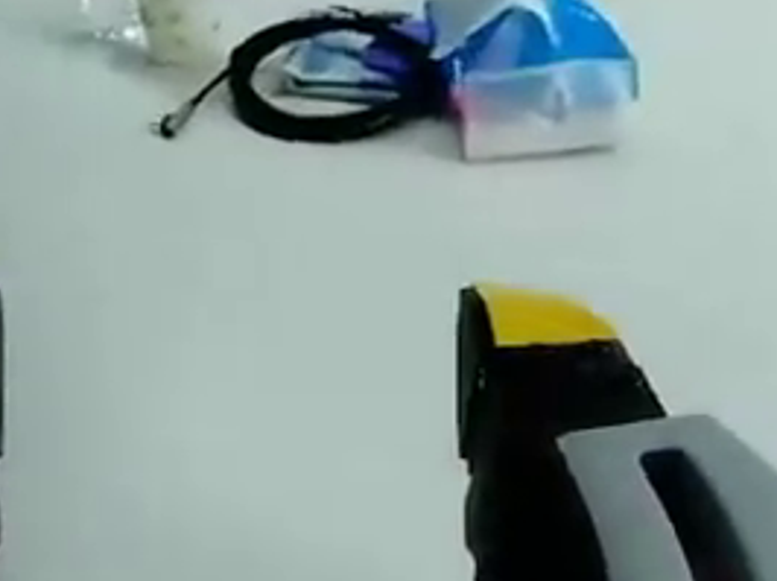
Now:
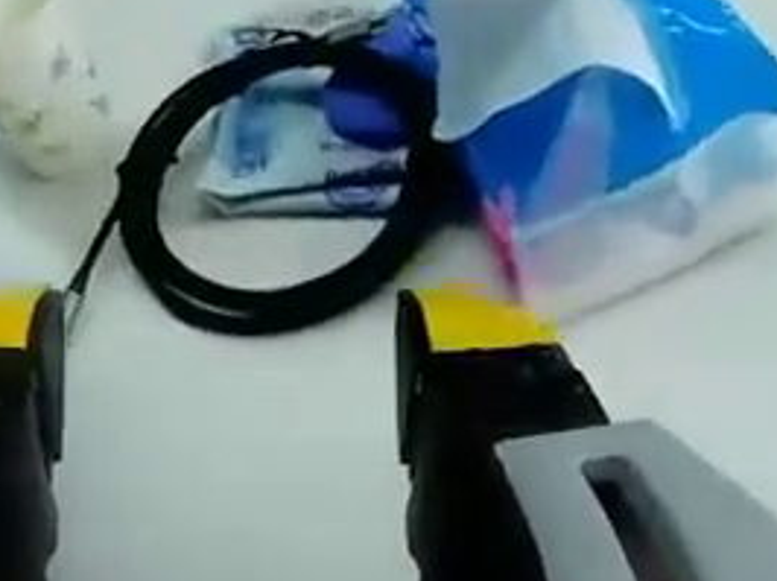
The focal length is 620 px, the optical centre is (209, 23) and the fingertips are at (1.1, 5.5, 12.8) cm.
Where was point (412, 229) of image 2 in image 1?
[406, 111]
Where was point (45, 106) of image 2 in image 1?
[186, 11]
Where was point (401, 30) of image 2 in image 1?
[416, 22]
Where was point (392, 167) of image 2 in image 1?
[398, 84]
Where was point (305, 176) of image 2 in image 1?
[347, 78]
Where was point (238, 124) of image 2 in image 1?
[308, 52]
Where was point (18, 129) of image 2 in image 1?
[165, 20]
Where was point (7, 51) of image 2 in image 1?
out of view
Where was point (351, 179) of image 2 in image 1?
[373, 85]
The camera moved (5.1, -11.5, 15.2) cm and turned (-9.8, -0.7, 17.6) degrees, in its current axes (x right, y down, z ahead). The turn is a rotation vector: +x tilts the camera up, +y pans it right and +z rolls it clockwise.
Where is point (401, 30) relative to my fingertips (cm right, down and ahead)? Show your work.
Match in image 1: (416, 22)
Lens distortion: small
With the camera's turn undone = (416, 22) rotated by (9.8, 0.7, -17.6) degrees = (403, -150)
Disparity in y = -150 - 30 = -180 px
Pixels from centre = -150 - 23 = -173 px
Depth = (focal length × move down - pixels from centre × move ahead) / disparity = (620 × (-11.5) - (-173) × 15.2) / (-180) = (-7130 - (-2629.6)) / (-180) = -4500.4 / (-180) = 25.0 cm
Right of the camera ≈ 8.0 cm
Down from the camera ≈ 0.3 cm
From the fingertips = (right, down, depth) - fingertips = (8.0, 0.3, 25.0) - (1.1, 5.5, 12.8) = (6.9, -5.2, 12.2) cm
If I closed now, would that point be between the fingertips? no
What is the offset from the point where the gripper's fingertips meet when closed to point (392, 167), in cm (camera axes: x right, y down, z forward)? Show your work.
Match in image 1: (398, 84)
Lens distortion: small
With the camera's turn undone = (398, 84) rotated by (9.8, 0.7, -17.6) degrees = (401, -82)
Disparity in y = -82 - 167 = -249 px
Pixels from centre = -82 - 23 = -105 px
Depth = (focal length × move down - pixels from centre × move ahead) / disparity = (620 × (-11.5) - (-105) × 15.2) / (-249) = (-7130 - (-1596)) / (-249) = -5534 / (-249) = 22.2 cm
Right of the camera ≈ 6.9 cm
Down from the camera ≈ 5.4 cm
From the fingertips = (right, down, depth) - fingertips = (6.9, 5.4, 22.2) - (1.1, 5.5, 12.8) = (5.8, -0.1, 9.4) cm
If I closed now, would that point be between the fingertips? no
